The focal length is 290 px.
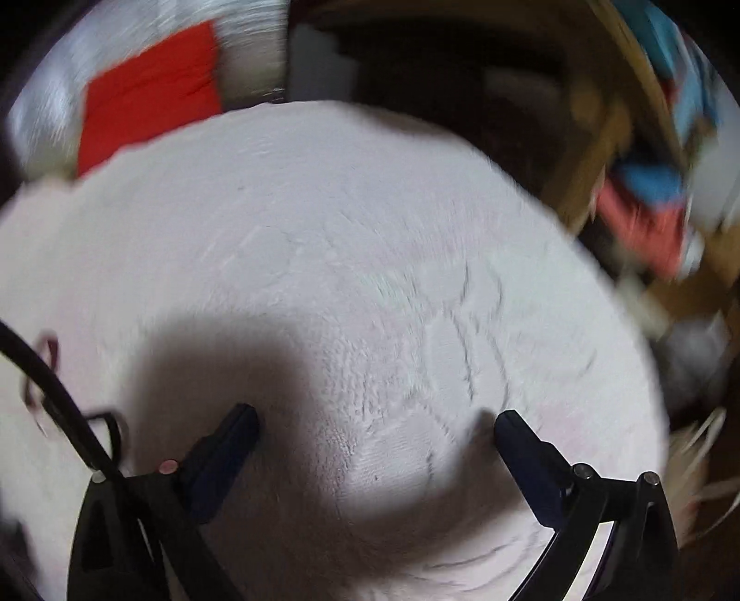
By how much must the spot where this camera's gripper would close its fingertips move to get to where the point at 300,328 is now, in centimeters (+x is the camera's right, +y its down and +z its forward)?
(-3.7, -3.5, 0.9)

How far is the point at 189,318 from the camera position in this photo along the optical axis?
132mm

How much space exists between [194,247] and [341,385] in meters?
0.137

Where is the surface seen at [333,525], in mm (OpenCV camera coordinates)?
(-16, 78, 91)

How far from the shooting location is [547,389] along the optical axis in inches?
5.38

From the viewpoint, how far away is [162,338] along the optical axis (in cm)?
12.3

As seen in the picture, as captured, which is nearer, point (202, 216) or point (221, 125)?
point (202, 216)

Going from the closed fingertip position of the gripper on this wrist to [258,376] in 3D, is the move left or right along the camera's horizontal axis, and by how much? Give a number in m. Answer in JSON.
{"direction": "left", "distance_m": 0.054}

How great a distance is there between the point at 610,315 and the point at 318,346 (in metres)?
0.235

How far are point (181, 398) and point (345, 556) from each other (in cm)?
10.1

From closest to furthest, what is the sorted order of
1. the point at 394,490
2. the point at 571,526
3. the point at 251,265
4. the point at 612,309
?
the point at 571,526, the point at 394,490, the point at 251,265, the point at 612,309

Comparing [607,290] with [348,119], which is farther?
[348,119]

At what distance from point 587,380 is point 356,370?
0.485ft

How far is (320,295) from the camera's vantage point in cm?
14.9

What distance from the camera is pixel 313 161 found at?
8.95 inches

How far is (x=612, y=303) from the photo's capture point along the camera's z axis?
0.628ft

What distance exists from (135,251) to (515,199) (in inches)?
13.72

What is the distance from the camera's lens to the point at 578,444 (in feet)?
0.400

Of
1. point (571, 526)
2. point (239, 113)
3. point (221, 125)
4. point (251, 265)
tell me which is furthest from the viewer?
point (239, 113)

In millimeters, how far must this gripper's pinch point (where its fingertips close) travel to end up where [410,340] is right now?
35

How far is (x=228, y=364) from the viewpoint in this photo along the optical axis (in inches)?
4.84

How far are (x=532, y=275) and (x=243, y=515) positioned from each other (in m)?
0.222

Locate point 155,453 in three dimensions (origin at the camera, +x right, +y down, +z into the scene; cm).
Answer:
(-10.1, 5.9, 9.2)

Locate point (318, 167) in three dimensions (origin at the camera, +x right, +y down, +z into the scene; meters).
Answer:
(-0.050, -0.142, 0.222)

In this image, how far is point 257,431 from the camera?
10.6 cm

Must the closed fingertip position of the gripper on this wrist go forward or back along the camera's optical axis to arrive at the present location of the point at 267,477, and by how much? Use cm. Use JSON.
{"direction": "back", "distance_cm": 3.1}

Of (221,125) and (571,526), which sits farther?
(221,125)
